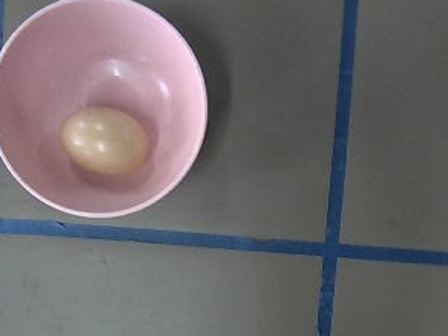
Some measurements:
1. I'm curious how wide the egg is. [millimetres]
57 millimeters
